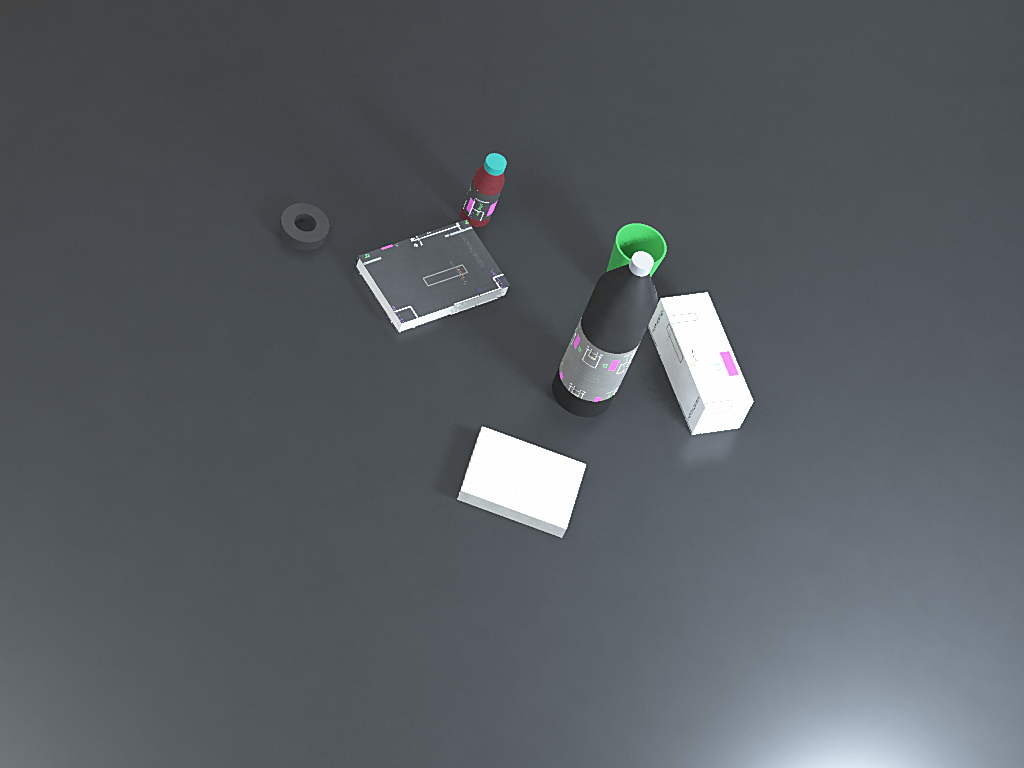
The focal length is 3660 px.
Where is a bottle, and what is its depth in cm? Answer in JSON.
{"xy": [484, 191], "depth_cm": 520.8}
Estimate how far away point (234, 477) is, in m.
4.92
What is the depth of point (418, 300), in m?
5.14
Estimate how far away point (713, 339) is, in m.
5.17
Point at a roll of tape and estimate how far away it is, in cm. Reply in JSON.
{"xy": [308, 217], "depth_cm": 518.9}
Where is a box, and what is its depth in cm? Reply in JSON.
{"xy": [700, 363], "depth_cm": 514.2}
